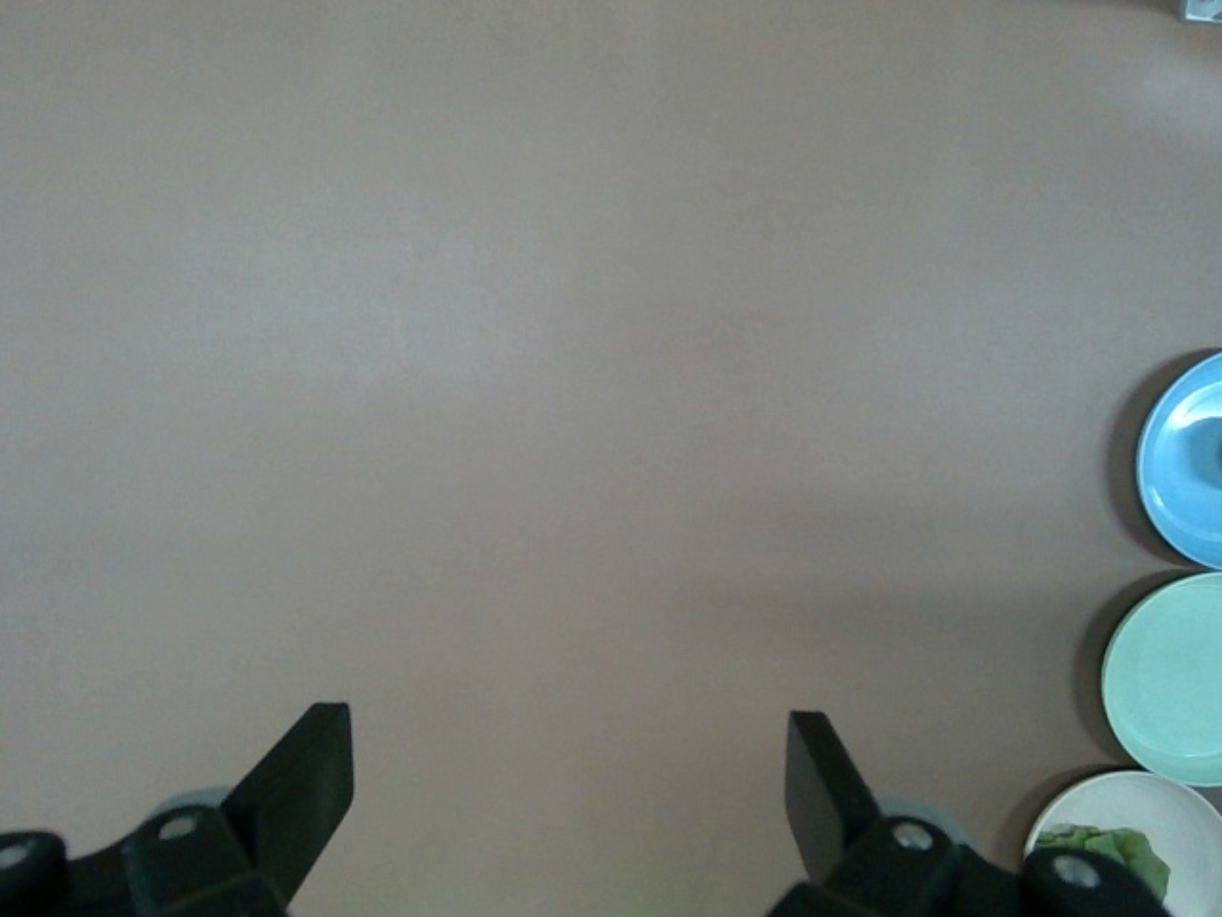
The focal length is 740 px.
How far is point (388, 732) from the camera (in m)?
0.682
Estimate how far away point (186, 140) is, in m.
0.632
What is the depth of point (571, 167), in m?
0.635
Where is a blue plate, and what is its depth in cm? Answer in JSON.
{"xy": [1180, 438], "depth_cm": 64.5}
